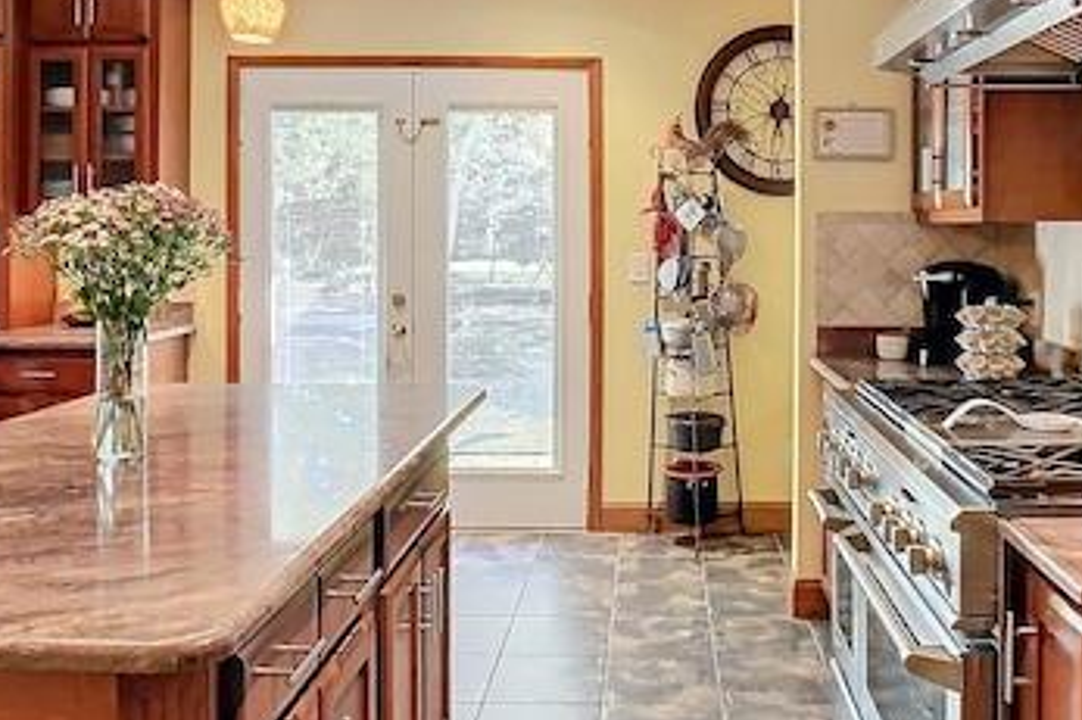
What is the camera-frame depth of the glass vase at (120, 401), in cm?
211.3
